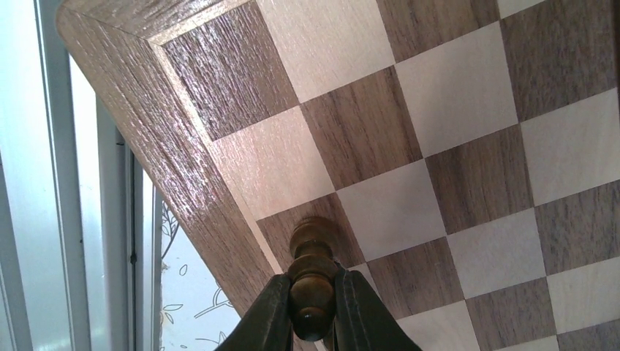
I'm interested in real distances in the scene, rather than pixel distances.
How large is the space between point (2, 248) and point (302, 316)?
0.16m

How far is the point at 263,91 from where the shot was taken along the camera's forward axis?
9.3 cm

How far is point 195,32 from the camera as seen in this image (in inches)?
3.46

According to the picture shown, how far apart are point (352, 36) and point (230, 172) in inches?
2.20

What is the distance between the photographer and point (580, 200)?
0.10m

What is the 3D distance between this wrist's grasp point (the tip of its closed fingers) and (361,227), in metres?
0.03

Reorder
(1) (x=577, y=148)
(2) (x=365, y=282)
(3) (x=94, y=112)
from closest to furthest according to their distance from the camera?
(2) (x=365, y=282)
(1) (x=577, y=148)
(3) (x=94, y=112)

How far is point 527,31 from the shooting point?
0.281 ft

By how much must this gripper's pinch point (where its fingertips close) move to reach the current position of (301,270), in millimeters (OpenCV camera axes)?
(-5, -9, -12)

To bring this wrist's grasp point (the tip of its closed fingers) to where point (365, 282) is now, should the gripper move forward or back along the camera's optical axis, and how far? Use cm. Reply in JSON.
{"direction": "back", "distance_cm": 2.1}

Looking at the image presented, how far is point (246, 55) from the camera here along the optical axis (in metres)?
0.09

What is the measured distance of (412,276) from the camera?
117mm

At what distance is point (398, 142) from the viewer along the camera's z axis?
0.322ft

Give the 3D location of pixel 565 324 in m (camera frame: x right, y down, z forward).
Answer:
(0.100, 0.058, 0.123)

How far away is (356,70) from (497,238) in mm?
77

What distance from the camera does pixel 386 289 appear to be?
0.12 metres

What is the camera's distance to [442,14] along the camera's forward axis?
0.278 feet

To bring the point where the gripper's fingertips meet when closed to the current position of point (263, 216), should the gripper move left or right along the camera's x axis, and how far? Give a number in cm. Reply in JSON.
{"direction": "left", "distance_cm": 1.8}

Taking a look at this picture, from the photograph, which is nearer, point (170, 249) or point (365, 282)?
point (365, 282)

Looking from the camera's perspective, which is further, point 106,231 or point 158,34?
point 106,231

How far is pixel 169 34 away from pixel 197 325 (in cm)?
13.7

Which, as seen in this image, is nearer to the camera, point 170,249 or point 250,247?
point 250,247

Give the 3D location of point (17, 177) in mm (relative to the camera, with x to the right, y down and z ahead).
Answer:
(-122, 0, 128)

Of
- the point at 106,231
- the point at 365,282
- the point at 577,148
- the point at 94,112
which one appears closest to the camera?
the point at 365,282

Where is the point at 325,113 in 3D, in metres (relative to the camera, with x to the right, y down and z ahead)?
(0.004, -0.020, 0.095)

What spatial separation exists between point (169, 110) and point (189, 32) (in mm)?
24

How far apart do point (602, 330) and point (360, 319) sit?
12.7 centimetres
